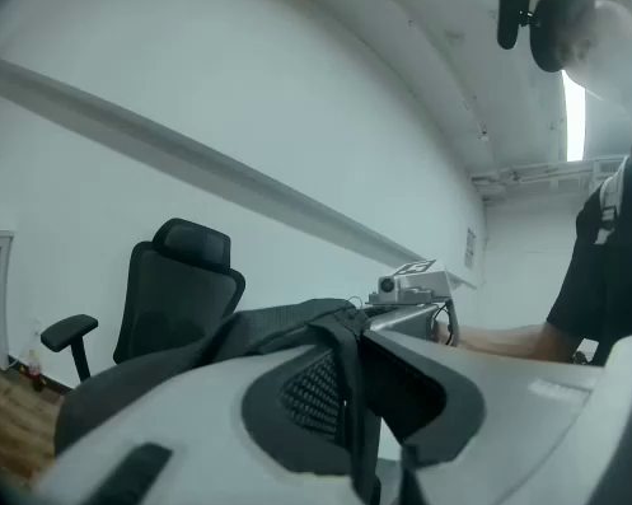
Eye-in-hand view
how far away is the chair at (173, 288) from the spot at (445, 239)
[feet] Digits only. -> 8
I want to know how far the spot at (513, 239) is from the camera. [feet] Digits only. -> 7
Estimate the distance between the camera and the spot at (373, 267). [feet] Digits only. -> 5
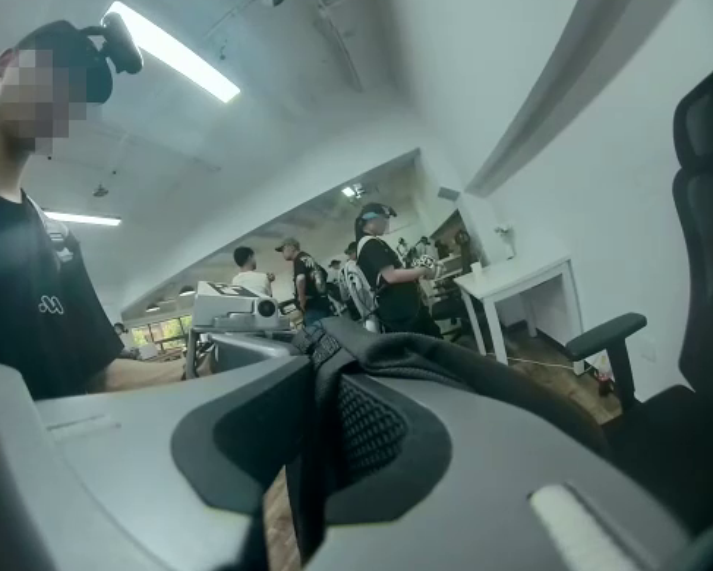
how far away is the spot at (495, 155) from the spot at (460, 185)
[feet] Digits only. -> 3
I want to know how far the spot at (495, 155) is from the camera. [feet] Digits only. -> 4
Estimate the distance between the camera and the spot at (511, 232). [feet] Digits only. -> 6
